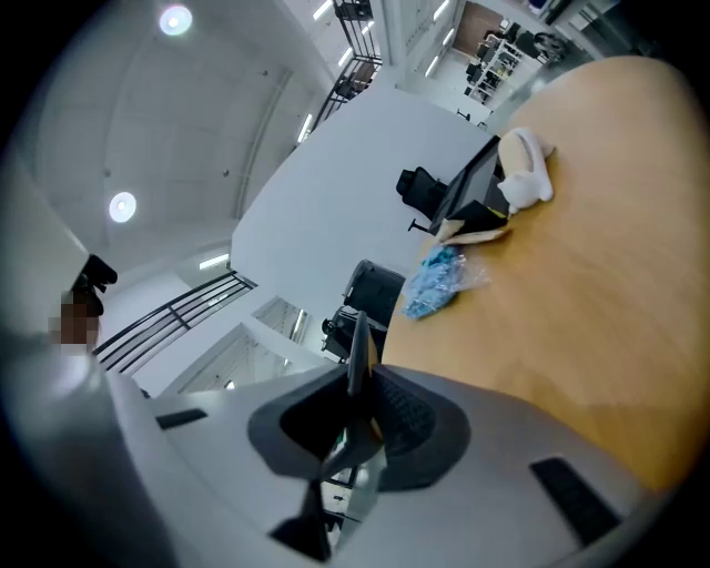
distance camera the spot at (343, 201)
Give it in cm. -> 230.3 centimetres
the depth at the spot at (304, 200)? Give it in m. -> 2.397 metres
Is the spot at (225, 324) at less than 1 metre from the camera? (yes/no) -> No
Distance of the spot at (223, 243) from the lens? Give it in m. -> 3.777 metres
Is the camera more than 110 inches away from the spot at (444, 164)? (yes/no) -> No
